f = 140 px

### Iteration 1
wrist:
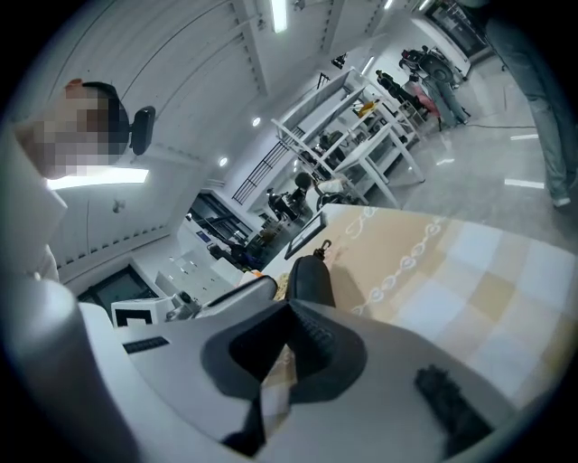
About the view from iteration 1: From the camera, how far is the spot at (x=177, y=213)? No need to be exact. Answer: about 254 cm
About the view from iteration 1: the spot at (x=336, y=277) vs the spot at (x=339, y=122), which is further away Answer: the spot at (x=339, y=122)

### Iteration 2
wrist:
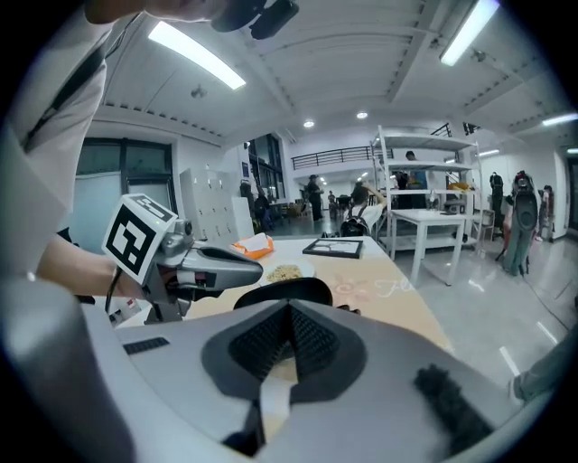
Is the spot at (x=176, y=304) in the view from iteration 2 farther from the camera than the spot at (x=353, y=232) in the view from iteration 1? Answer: no
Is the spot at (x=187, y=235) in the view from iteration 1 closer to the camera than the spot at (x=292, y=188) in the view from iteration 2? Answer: yes
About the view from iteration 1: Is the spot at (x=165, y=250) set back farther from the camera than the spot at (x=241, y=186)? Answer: no
